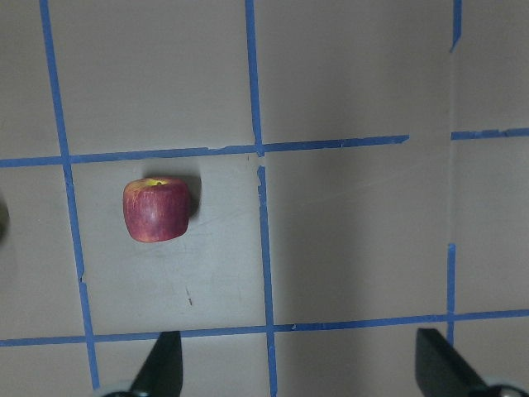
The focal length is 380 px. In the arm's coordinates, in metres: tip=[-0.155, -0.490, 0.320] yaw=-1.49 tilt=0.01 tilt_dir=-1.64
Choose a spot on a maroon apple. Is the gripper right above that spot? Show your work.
Maroon apple: pixel (157, 203)
Where the gripper would land: (275, 215)
Error right in the picture ~ -0.128 m
Error up in the picture ~ 0.027 m
Picture right, in the arm's axes = (cos(yaw), sin(yaw)) = (cos(-1.49), sin(-1.49)) = (0.081, -0.997)
Picture up, in the arm's axes = (-sin(yaw), cos(yaw)) = (0.997, 0.081)
Move = error right * picture right + error up * picture up = -0.128 * (0.081, -0.997) + 0.027 * (0.997, 0.081) = (0.017, 0.130) m
New position = tip + move = (-0.155, -0.490) + (0.017, 0.130) = (-0.138, -0.360) m
Distance to move = sqrt(0.017**2 + 0.130**2) = 0.131 m
Lined up (within 0.02 m)? 0.131 >= 0.02, so no
